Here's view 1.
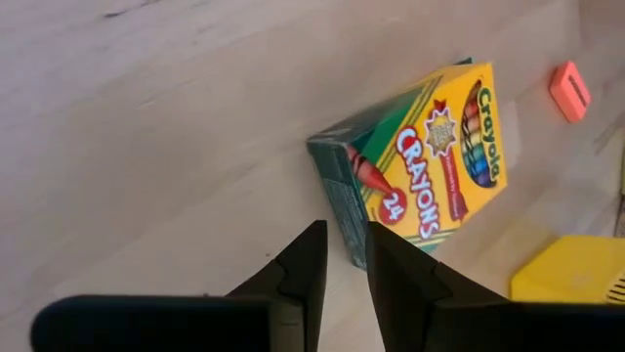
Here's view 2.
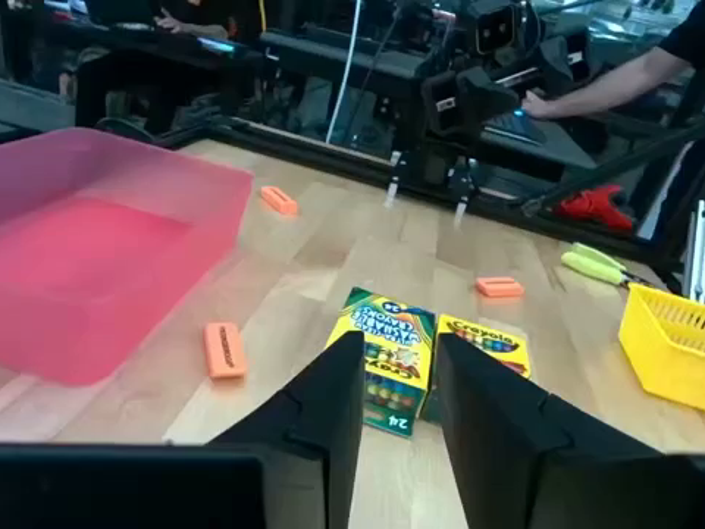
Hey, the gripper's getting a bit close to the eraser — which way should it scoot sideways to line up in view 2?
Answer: left
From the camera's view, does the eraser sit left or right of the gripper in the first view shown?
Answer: right
